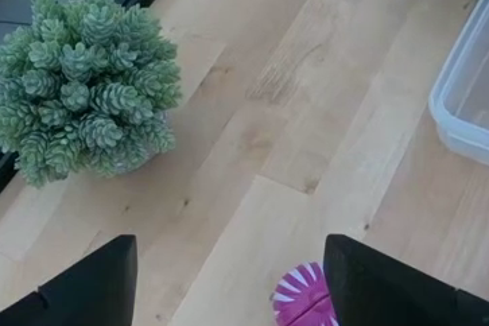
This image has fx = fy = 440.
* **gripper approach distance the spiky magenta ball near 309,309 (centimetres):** 12.2
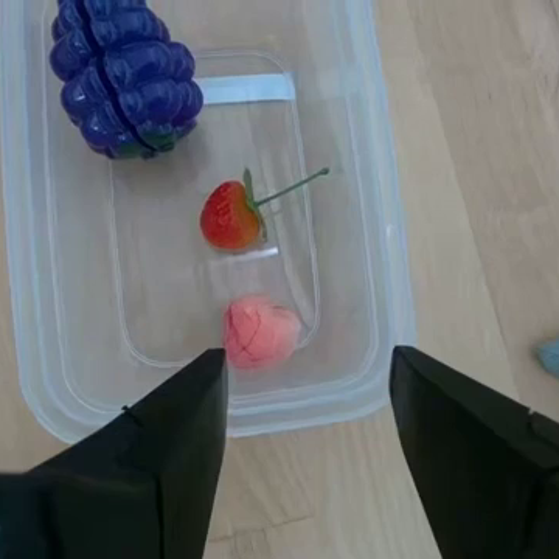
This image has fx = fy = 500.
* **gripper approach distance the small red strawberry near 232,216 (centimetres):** 9.0
